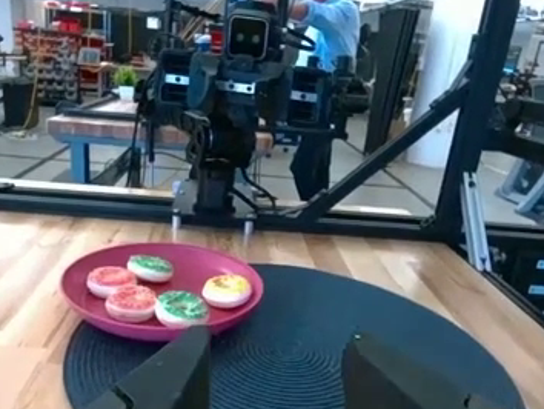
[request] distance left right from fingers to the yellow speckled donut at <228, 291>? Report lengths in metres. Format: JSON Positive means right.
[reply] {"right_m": -0.024}
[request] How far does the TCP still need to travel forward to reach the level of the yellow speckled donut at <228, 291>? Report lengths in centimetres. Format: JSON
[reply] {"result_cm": 37.0}
